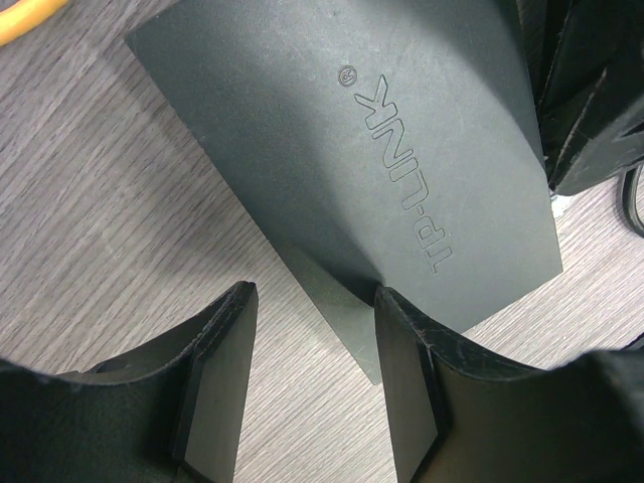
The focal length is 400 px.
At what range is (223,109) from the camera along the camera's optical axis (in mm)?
106

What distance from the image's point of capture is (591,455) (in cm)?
3.8

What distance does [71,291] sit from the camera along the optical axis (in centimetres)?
14.5

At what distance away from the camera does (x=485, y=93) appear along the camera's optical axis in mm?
124

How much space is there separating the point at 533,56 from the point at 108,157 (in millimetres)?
158

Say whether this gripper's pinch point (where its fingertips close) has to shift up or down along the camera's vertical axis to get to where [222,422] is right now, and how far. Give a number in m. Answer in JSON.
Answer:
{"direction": "down", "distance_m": 0.026}

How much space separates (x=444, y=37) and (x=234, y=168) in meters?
0.07

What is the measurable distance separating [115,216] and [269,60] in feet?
0.25

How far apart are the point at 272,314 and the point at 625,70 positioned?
145 mm

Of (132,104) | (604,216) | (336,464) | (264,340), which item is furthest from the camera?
(336,464)

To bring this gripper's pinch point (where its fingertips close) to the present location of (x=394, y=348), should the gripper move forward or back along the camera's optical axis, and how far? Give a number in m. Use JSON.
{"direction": "back", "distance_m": 0.038}

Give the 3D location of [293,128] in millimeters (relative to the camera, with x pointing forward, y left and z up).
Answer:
(113, 8, 33)

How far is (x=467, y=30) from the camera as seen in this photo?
113 millimetres

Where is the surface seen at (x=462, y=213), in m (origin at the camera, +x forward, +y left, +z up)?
(0.144, -0.051, 0.011)

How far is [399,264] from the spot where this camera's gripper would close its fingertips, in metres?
0.03

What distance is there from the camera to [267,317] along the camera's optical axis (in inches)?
6.91

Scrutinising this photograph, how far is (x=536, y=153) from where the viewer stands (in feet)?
0.46

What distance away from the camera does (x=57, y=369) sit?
0.16 metres

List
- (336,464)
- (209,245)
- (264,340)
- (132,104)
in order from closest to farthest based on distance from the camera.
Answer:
(132,104), (209,245), (264,340), (336,464)

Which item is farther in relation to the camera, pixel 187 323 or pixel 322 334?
pixel 322 334

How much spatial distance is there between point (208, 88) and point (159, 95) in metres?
0.03

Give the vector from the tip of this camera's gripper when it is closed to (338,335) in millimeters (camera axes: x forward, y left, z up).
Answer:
(6, -9, -18)

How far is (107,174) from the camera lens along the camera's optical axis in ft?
0.42

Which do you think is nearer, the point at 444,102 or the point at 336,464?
the point at 444,102

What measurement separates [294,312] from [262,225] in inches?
2.56

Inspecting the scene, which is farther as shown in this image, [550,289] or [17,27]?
[550,289]

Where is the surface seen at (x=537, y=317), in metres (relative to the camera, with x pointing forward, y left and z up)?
(0.229, -0.125, -0.043)
